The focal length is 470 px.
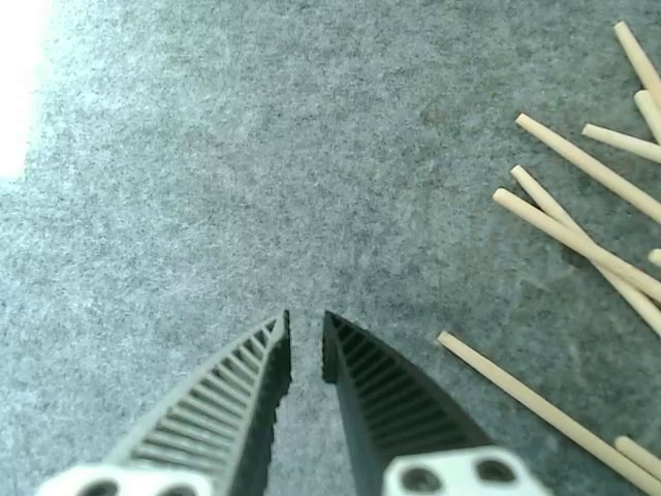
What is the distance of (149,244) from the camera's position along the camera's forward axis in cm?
20.2

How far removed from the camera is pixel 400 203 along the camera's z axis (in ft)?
0.628

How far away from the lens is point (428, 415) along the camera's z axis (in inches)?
3.45

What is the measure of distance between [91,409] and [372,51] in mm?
193

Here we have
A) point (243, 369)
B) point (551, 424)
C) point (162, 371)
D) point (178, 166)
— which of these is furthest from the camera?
point (178, 166)

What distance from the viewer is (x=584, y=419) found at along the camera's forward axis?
0.537 ft

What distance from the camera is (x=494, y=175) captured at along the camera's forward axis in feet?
0.620

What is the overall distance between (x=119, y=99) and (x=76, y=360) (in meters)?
0.120

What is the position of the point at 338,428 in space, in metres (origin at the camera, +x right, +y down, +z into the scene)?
(0.004, 0.067, 0.173)

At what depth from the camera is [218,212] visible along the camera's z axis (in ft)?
0.661

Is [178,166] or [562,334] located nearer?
[562,334]

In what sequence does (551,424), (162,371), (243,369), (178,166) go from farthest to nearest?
(178,166) > (162,371) > (551,424) > (243,369)

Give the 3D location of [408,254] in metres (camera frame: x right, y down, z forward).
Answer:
(0.032, 0.003, 0.186)

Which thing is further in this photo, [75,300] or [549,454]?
[75,300]

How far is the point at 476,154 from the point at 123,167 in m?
0.156

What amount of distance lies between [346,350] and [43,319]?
15.3 centimetres

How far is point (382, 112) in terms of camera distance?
0.664ft

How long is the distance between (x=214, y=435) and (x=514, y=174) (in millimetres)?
152

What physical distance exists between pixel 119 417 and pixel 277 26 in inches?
7.29

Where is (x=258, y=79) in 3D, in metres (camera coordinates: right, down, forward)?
(-0.032, -0.078, 0.215)

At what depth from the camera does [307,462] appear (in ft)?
0.563

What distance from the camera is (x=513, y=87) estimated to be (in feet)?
0.649
